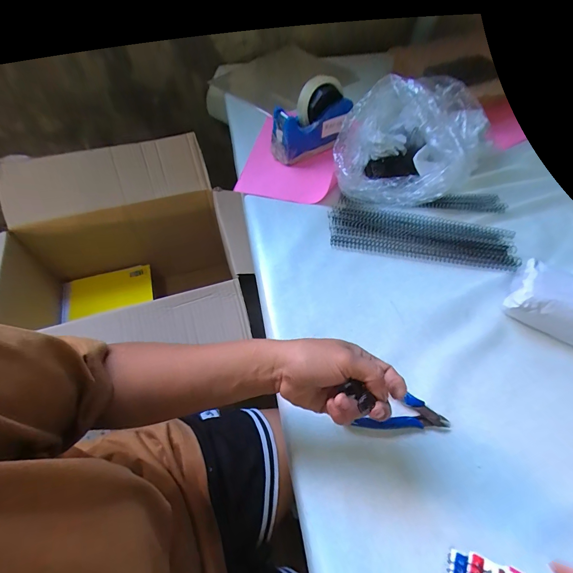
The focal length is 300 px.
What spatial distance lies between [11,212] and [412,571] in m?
1.092

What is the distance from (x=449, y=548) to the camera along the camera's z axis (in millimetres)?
285

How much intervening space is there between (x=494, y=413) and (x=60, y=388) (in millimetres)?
439

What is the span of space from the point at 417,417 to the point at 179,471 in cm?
30.8

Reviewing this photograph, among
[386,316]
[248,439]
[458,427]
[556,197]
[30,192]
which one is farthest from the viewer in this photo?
[30,192]

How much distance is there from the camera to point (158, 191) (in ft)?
3.180

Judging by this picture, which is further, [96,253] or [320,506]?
[96,253]

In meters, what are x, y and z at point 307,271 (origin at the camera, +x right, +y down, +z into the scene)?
(0.031, -0.022, 0.457)

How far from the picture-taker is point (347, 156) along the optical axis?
500 mm

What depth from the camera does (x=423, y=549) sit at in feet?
0.939

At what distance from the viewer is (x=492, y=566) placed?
25.8 centimetres

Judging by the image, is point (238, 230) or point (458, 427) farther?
point (238, 230)

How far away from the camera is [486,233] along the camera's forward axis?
0.495 metres

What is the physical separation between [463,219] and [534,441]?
332 mm

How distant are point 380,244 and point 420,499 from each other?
331 mm

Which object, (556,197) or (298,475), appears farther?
(556,197)

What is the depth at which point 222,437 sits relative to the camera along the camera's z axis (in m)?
0.472

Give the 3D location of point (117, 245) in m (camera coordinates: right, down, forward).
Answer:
(-0.431, -0.104, 0.778)

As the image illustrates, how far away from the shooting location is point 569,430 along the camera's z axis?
1.133ft

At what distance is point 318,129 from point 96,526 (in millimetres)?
610

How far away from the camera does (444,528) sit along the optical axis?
29.5 centimetres

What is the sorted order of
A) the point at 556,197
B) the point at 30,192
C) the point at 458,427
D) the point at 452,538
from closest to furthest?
the point at 452,538, the point at 458,427, the point at 556,197, the point at 30,192

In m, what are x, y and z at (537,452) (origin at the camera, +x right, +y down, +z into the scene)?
(0.274, 0.181, 0.333)
